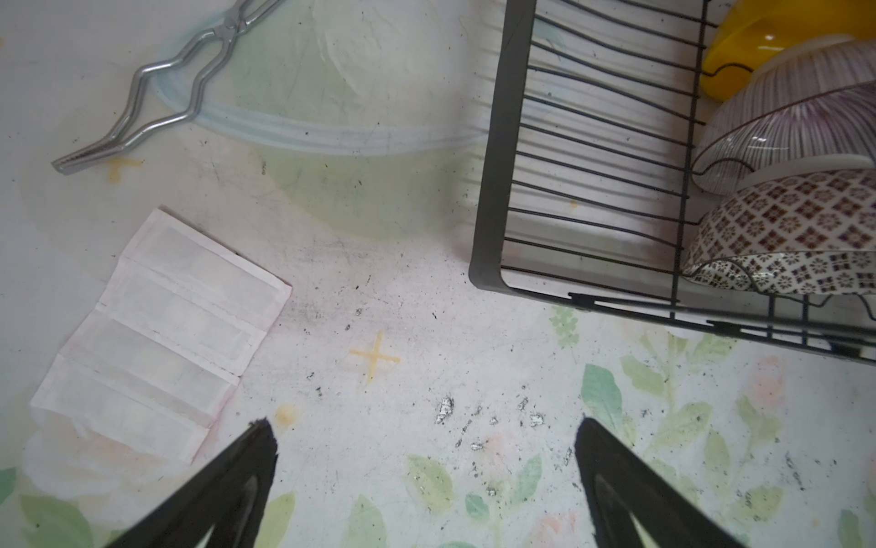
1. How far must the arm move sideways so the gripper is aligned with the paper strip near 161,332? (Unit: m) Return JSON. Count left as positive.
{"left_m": 0.154}
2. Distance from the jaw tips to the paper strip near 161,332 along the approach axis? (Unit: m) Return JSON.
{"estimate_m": 0.084}
